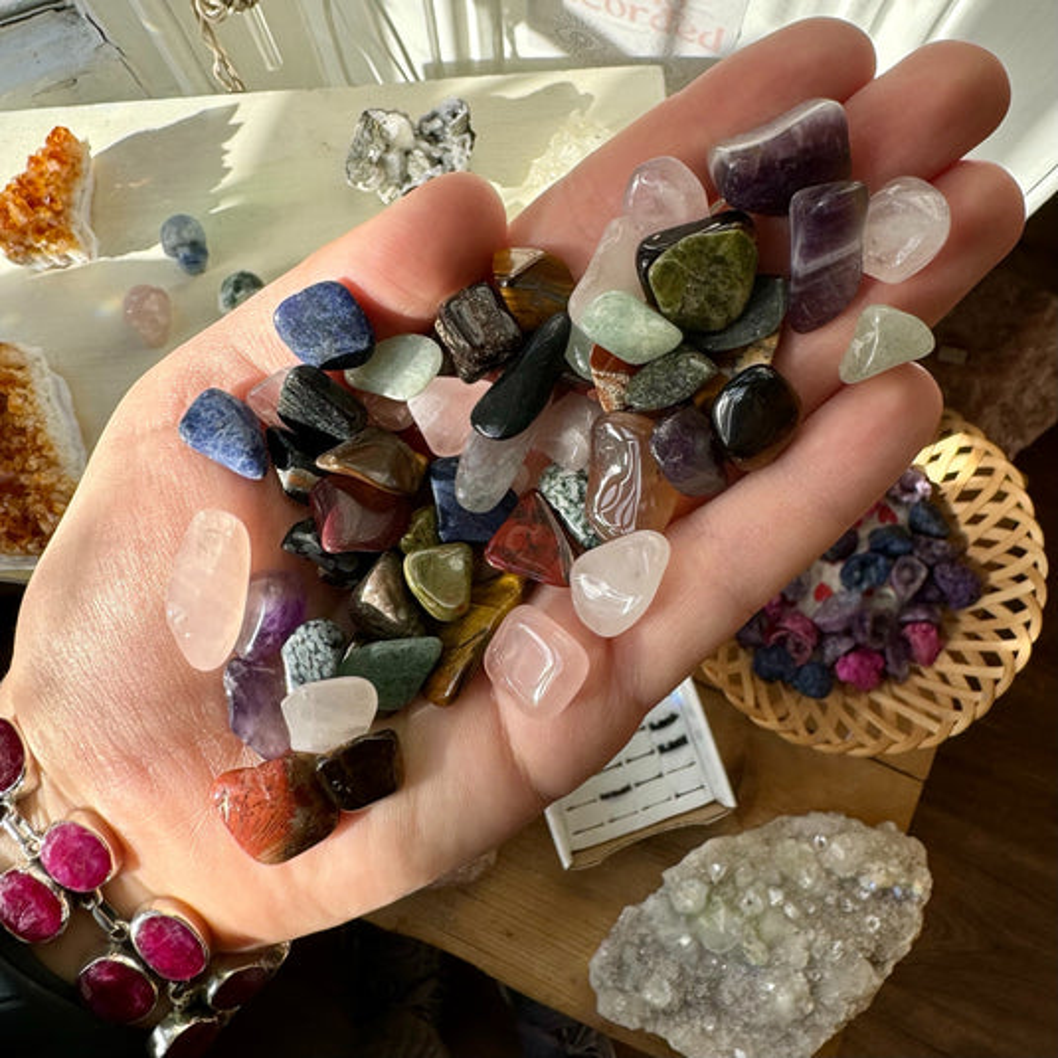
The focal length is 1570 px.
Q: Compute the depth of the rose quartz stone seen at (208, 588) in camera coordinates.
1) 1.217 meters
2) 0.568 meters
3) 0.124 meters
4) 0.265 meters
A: 4
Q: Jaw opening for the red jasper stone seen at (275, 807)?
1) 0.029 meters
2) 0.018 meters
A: 2
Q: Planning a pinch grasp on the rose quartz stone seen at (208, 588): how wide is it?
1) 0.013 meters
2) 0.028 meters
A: 1
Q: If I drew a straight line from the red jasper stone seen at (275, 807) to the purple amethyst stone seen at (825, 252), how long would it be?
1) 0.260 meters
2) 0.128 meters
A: 2
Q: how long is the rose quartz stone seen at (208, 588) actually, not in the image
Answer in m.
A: 0.027 meters
